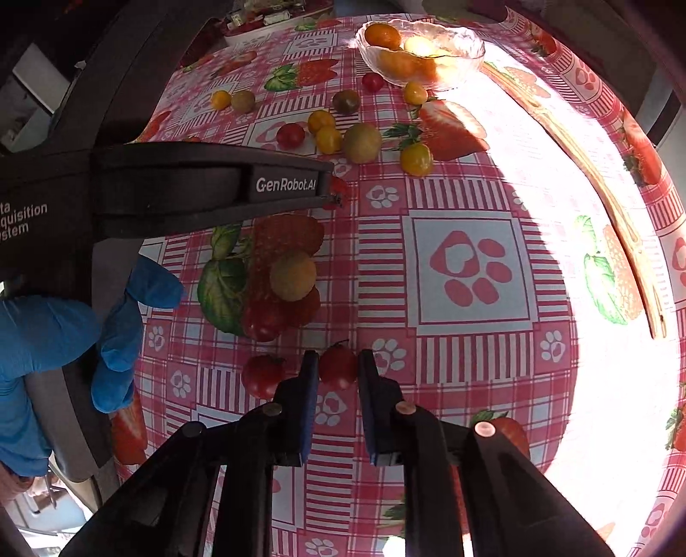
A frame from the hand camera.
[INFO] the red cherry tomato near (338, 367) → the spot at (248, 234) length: 10.4cm.
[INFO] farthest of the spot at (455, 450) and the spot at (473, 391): The spot at (473, 391).
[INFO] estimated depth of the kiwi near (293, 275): 12.8cm.
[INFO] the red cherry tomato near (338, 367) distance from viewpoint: 11.8cm.
